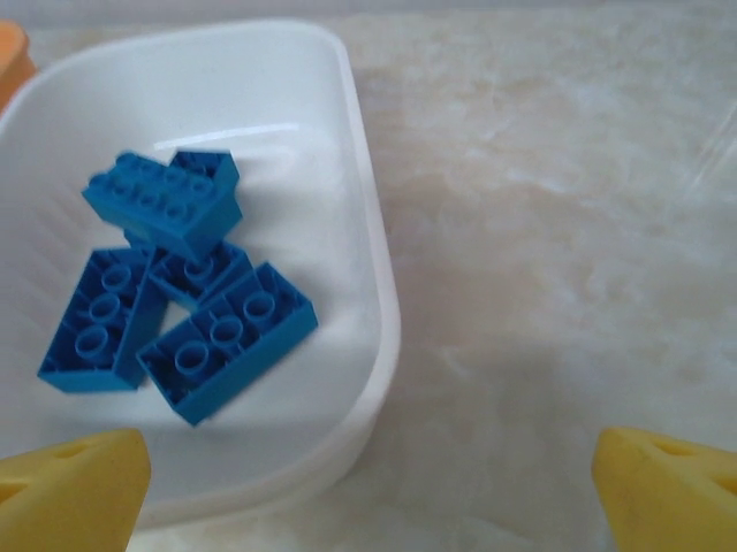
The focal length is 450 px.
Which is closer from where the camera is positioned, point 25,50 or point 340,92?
point 340,92

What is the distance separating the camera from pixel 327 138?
0.272 metres

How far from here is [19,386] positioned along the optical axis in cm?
18.5

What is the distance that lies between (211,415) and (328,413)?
0.048 metres

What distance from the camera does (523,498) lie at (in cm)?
15.8

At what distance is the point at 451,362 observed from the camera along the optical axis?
190 millimetres

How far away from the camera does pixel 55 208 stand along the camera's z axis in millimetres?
234

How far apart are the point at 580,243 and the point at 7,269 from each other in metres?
0.263

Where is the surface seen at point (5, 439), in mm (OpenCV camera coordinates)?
(-144, 63, 178)

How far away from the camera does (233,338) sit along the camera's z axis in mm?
185

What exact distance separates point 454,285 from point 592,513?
0.343 ft

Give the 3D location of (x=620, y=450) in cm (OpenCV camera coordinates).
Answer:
(4.8, 3.2, 8.5)

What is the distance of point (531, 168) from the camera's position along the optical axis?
257 millimetres

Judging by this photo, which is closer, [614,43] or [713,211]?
[713,211]

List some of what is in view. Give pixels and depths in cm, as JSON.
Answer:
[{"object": "white tub", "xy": [375, 288], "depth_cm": 13.9}]

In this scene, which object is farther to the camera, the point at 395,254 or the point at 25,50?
the point at 25,50

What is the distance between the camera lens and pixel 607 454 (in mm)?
89

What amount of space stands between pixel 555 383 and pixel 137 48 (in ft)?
0.886
